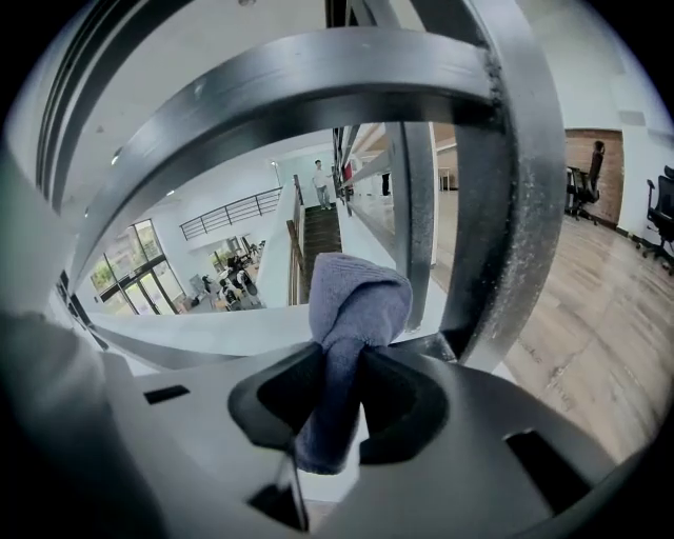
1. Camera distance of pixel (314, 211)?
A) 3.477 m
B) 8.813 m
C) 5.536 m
C)
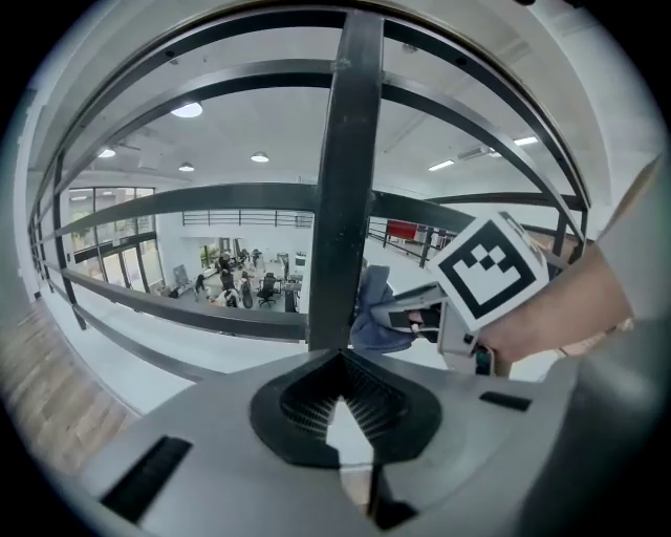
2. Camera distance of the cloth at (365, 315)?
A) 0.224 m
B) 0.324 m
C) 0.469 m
A)
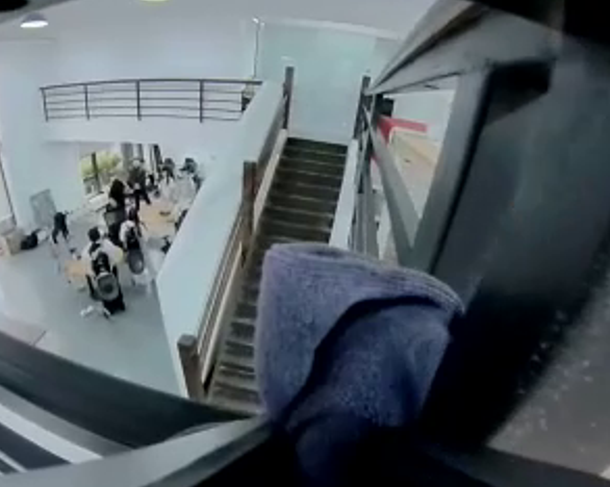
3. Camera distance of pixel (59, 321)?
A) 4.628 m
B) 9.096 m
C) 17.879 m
A)
